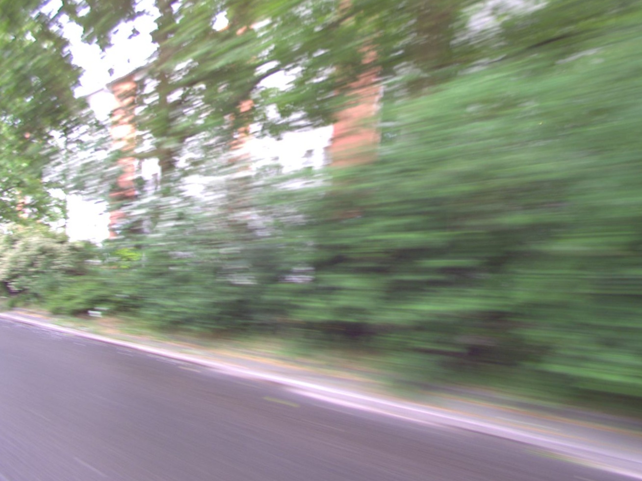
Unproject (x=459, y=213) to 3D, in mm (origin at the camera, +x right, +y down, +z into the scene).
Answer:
(1312, -242, 4645)

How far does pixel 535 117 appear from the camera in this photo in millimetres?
4136

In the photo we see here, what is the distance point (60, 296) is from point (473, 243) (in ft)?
33.9

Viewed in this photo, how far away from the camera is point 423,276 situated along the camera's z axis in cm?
505

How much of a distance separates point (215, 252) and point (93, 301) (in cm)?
453

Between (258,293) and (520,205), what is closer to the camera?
(520,205)

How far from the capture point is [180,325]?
8.44 metres

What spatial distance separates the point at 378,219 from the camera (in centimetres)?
570

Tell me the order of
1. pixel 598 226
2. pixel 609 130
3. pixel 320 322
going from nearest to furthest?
pixel 598 226
pixel 609 130
pixel 320 322

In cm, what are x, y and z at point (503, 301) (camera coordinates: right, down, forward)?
(156, 51, 414)

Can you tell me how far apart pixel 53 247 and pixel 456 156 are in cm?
1290

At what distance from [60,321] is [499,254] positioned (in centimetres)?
1033

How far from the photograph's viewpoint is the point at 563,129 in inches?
176

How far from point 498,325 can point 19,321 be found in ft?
37.3

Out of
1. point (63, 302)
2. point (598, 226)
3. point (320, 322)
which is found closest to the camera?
point (598, 226)

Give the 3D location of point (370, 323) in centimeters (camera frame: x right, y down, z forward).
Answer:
(73, 120, 721)

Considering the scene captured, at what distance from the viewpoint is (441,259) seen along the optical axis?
5.08 meters

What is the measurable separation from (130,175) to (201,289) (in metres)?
3.35

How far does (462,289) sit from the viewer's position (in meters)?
4.95

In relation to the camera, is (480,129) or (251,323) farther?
(251,323)

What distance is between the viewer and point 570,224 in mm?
4465

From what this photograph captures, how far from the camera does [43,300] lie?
12.5m
